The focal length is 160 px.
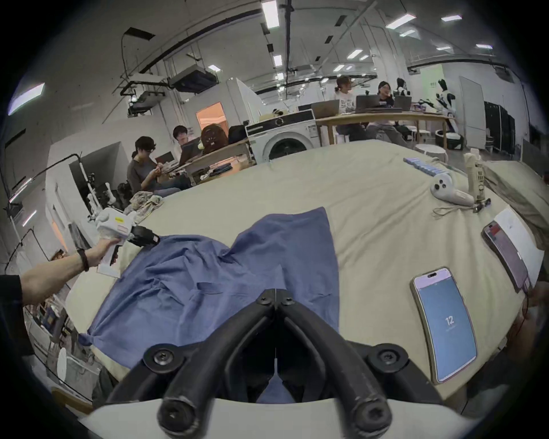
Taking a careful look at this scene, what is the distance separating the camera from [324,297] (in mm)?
190

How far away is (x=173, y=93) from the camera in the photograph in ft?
12.67

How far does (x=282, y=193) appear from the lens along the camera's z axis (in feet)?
1.63

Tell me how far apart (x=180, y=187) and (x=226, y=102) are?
4.92 m

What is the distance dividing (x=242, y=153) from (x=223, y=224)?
122.8cm

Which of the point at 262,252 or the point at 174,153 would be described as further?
the point at 174,153

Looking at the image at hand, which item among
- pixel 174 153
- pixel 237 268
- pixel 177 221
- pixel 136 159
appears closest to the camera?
pixel 237 268

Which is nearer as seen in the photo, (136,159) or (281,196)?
(281,196)

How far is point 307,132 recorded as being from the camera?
1212 mm

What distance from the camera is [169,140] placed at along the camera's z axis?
183.97 inches

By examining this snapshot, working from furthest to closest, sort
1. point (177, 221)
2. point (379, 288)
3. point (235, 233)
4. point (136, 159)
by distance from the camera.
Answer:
1. point (136, 159)
2. point (177, 221)
3. point (235, 233)
4. point (379, 288)

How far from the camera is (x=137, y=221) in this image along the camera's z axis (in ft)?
2.50

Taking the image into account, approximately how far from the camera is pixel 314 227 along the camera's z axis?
12.15 inches

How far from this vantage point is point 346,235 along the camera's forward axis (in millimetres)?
271

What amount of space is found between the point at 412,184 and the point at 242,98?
621.0 cm

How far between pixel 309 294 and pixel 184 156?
1.68 meters

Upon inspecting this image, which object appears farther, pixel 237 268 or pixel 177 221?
pixel 177 221

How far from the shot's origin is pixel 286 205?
42.0cm

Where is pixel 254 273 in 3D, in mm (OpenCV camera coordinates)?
(-33, 89, 256)

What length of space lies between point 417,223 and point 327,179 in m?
0.30

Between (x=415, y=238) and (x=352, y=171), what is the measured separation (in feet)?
1.13

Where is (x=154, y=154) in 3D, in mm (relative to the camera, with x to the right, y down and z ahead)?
(-3929, -2135, 4115)

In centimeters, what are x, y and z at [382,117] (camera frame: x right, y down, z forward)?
(94.3, -89.3, 102.4)
